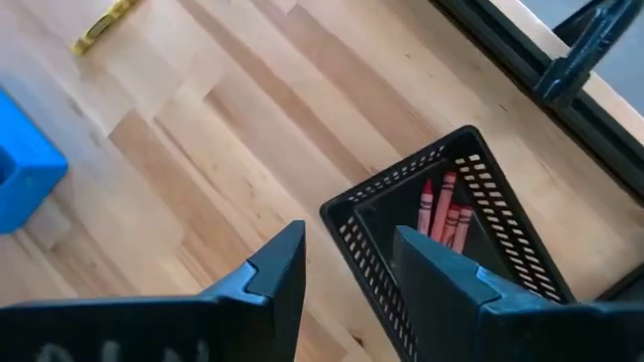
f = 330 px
| pre-approach fingertip alignment for the yellow crayon at [82, 45] (millimeters; positive means right and up) | (-234, 68) |
| the red wax crayon at [466, 210] sideways correction (millimeters; count right as positive) | 96 |
| the dark basket at [363, 214] forward distance from tips along the gripper's axis (millimeters) | 143 |
| the red wax crayon at [466, 210] camera distance (millimeters) | 249 |
| side shift to align with the dark basket at [363, 214] (millimeters; positive means right) | 19 |
| tool tip to the yellow crayon at [82, 45] along axis (millimeters) | 222 |
